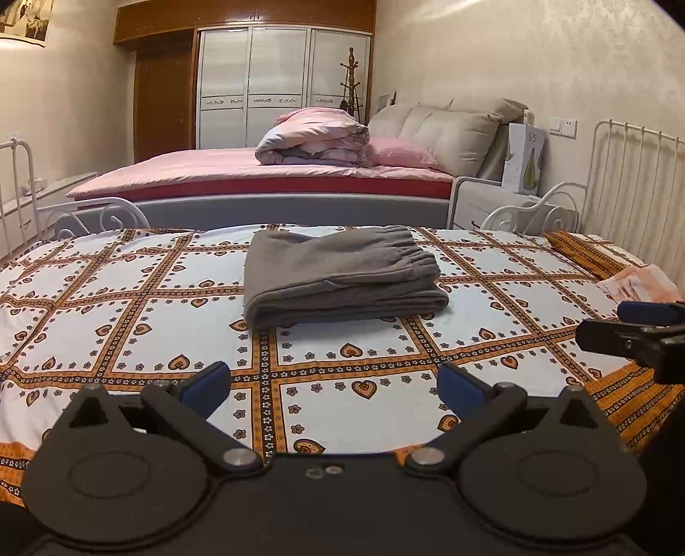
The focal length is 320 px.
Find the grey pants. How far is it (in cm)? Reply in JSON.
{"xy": [342, 276], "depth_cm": 39.3}
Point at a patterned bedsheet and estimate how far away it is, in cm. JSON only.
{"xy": [128, 308], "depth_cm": 40.4}
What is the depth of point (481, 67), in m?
1.469
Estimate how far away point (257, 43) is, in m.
2.939
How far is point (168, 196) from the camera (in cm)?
118.4
